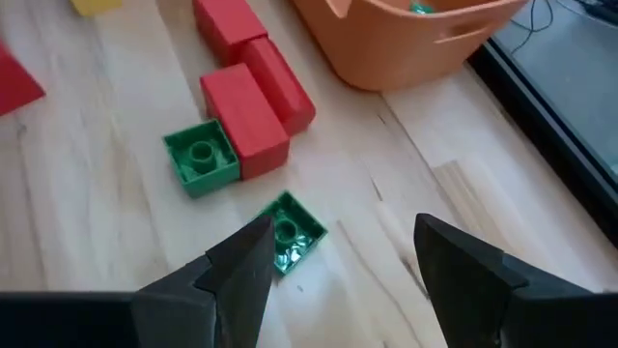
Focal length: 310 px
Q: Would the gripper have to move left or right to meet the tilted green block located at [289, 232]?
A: left
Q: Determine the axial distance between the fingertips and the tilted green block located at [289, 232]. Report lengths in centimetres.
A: 4.8
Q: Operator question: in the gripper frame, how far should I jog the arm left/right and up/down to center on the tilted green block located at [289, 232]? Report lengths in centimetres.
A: left by 2.4 and down by 3.0
